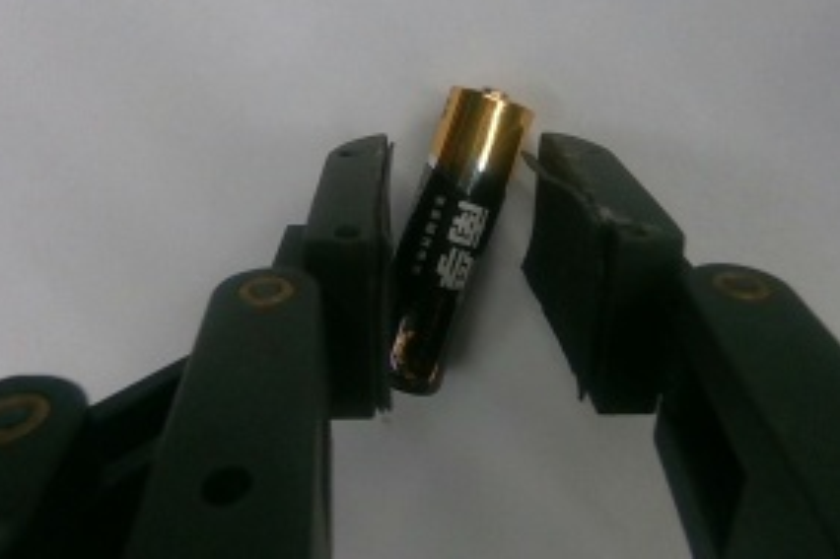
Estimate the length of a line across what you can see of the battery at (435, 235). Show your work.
True span: about 1.3 cm
Endpoints: (406, 225), (481, 251)
Apparent span = sqrt((481 - 406)^2 + (251 - 225)^2) = 79 px
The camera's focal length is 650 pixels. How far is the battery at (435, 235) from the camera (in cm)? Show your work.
Depth = focal length * true span / apparent span = 650 * 1.3 / 79 = 10.7 cm
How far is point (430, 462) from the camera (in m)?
0.117
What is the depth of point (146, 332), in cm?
12.1
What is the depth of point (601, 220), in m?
0.075
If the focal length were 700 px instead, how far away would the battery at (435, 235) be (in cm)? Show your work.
Depth = focal length * true span / apparent span = 700 * 1.3 / 79 = 11.5 cm
